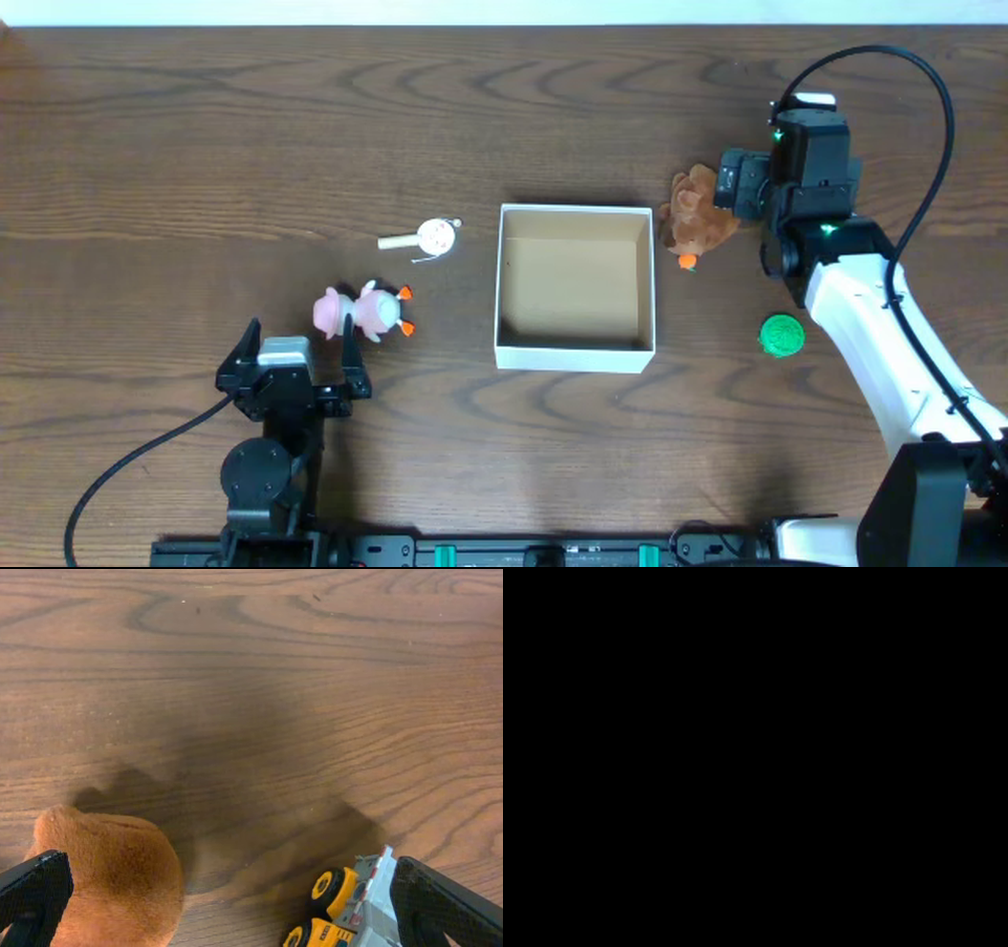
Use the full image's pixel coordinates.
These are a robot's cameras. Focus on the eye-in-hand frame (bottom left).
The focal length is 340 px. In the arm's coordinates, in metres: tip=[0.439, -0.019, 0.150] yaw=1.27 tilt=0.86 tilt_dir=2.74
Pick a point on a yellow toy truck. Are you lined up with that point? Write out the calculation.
Yellow toy truck: pixel (355, 905)
Where the gripper would land if lowered straight down: (200, 900)
Gap right in the image ≈ 0.087 m
Gap up in the image ≈ -0.004 m
Image right, in the arm's axes = (cos(yaw), sin(yaw)) = (cos(1.27), sin(1.27)) = (0.296, 0.955)
Image up, in the arm's axes = (-sin(yaw), cos(yaw)) = (-0.955, 0.296)
Move = gap right * image right + gap up * image up = 0.087 * (0.296, 0.955) + (-0.004) * (-0.955, 0.296) = (0.030, 0.082) m
Goal = tip + move = (0.439, -0.019) + (0.030, 0.082) = (0.469, 0.063) m
Length of the move = sqrt(0.030^2 + 0.082^2) = 0.087 m
Lined up (within 0.02 m)? 0.087 >= 0.02, so no
